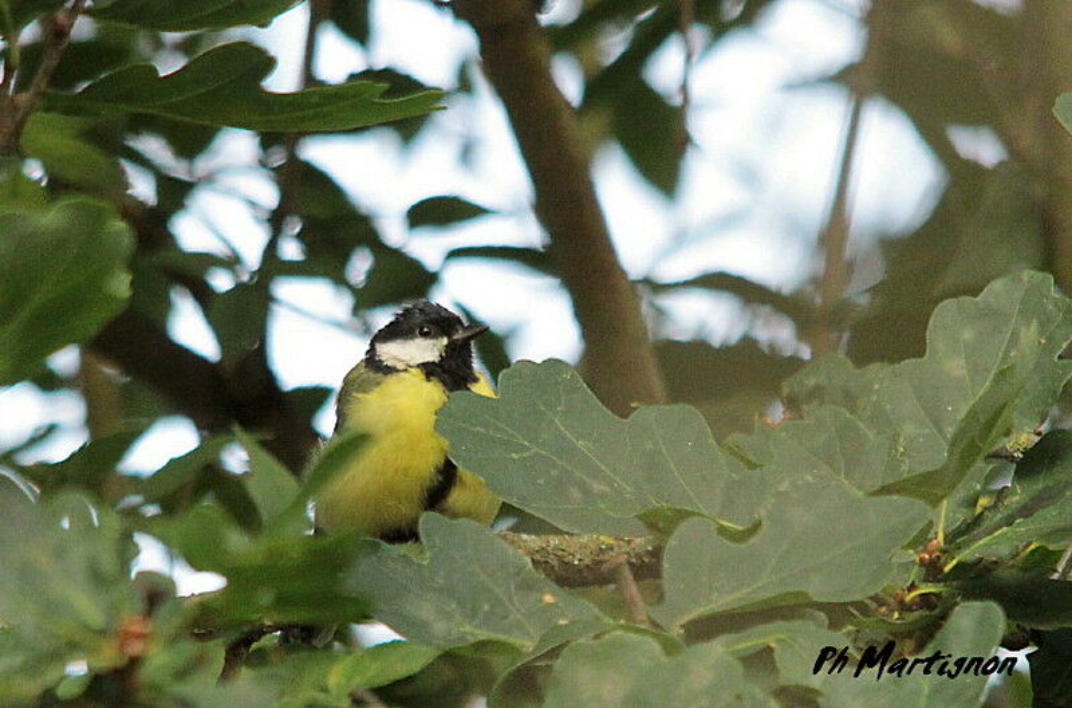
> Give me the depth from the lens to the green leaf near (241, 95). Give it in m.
0.621
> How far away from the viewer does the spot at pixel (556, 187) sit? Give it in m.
0.850
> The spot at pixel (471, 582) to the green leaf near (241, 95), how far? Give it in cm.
17.1
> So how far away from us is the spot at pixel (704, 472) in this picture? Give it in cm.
54.7
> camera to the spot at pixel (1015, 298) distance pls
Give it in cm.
58.0
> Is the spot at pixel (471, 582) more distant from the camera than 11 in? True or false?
true
